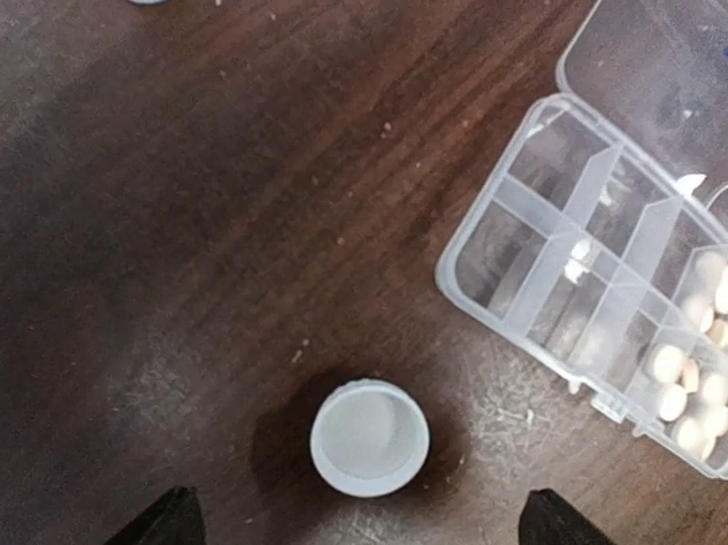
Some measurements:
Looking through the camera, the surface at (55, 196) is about 0.119m away.
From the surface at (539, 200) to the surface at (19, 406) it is 0.169m.
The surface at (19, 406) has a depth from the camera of 0.115m.
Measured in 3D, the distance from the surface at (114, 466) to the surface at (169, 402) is 0.031m.
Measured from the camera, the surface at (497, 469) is 0.121m away.
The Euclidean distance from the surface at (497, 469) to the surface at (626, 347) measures 0.053m.
